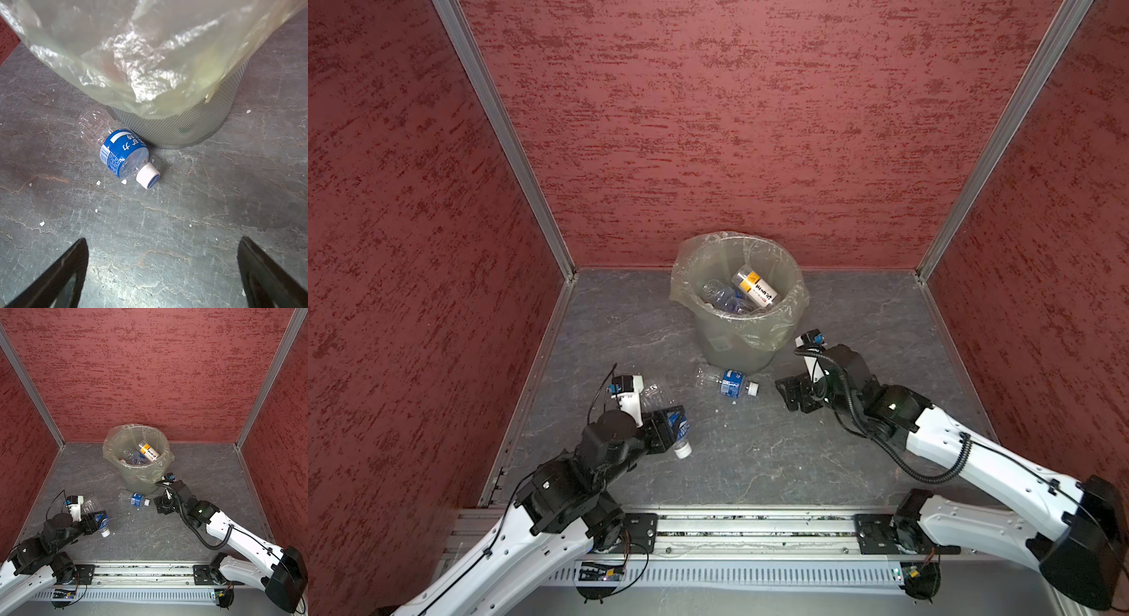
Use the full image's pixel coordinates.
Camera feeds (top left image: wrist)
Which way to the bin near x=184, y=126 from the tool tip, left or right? right
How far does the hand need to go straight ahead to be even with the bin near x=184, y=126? 15.5cm
